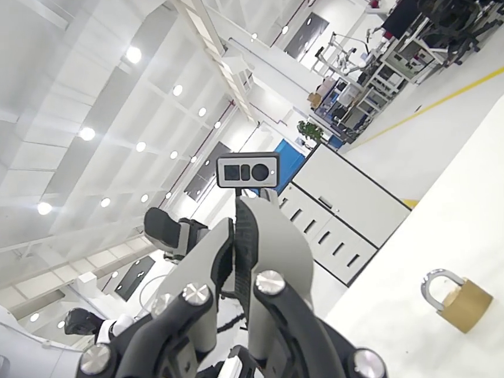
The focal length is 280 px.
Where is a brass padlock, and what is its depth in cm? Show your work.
Pixel: (467, 302)
Endpoints: (439, 315), (466, 279)
Size in pixels = √((466 − 439)² + (315 − 279)²) = 45 px
True size ≈ 4.3 cm
Depth = focal length × true size / size in pixels = 280 × 4.3 / 45 = 26.8 cm
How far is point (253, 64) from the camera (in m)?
5.741
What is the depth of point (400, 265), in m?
0.435
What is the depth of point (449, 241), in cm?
36.6
